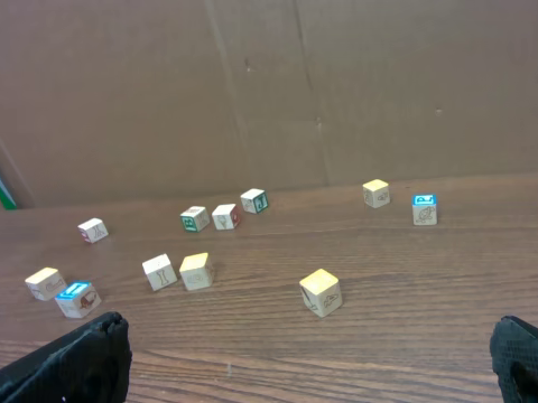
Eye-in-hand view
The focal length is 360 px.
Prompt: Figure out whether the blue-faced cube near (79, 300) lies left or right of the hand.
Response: left

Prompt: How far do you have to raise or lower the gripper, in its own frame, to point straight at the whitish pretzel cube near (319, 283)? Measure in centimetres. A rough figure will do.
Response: 15 down

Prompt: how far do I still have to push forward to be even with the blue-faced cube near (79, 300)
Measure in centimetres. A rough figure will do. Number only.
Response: 26

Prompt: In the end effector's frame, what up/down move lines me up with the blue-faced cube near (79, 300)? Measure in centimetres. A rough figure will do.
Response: 21 down

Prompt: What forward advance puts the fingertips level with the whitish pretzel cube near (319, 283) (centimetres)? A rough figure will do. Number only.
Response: 22

